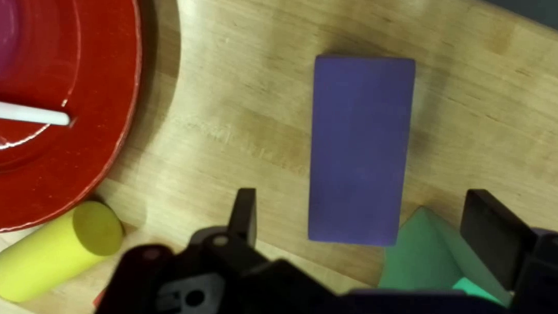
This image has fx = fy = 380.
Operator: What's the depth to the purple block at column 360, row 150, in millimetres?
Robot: around 145 mm
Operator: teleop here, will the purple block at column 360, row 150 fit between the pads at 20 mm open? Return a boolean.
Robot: false
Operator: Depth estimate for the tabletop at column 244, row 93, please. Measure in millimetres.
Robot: around 221 mm
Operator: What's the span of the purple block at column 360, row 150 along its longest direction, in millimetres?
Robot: around 74 mm
